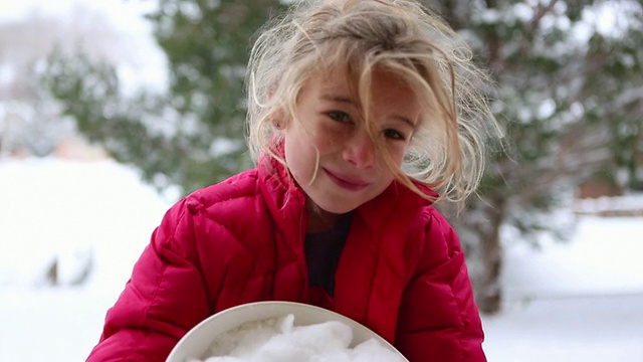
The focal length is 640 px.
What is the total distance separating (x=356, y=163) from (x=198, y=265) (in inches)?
9.0

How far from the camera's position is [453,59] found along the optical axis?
0.77 meters

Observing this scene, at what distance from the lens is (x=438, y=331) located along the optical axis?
2.74ft

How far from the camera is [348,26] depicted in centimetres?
73

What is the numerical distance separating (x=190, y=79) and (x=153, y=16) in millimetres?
199

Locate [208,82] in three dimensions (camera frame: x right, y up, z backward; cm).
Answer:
(-32, 28, -181)

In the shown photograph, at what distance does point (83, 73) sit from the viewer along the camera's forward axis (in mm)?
1921

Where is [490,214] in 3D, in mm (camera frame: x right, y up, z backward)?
(534, -106, -2031)

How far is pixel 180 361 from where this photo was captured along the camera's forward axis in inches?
25.3

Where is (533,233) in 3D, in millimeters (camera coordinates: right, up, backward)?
(758, -188, -2297)

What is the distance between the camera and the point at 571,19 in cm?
170

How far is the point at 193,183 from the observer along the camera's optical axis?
73.9 inches

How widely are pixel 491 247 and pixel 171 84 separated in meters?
1.14

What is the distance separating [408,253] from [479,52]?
912 mm

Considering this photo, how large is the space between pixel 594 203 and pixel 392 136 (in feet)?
7.09

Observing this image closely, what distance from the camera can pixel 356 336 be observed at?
0.73m

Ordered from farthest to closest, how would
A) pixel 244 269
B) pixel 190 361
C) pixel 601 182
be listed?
pixel 601 182 → pixel 244 269 → pixel 190 361

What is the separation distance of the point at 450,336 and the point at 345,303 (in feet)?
0.49

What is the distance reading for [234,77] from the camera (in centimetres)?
177

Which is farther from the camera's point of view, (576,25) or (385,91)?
(576,25)

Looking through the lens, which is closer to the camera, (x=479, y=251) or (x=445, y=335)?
(x=445, y=335)

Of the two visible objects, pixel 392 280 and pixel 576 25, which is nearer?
pixel 392 280

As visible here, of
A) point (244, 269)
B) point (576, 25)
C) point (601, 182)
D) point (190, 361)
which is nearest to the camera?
point (190, 361)
